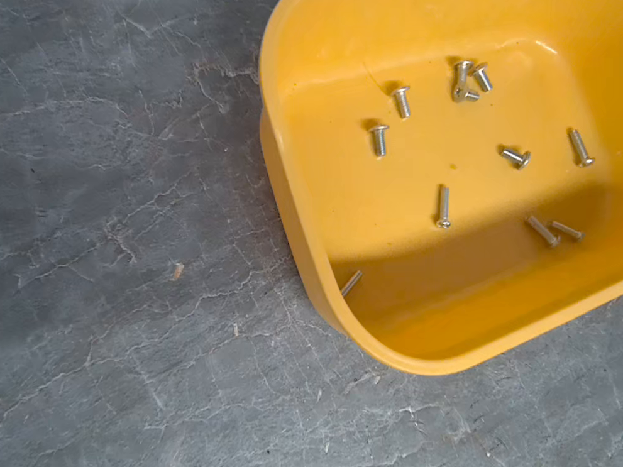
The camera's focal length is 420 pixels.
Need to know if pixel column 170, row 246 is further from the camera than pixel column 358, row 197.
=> Nope
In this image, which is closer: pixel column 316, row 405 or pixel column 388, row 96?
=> Pixel column 316, row 405
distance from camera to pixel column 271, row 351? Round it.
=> 21cm
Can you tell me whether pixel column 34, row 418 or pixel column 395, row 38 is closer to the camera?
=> Pixel column 34, row 418
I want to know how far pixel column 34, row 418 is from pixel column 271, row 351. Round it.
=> 11cm
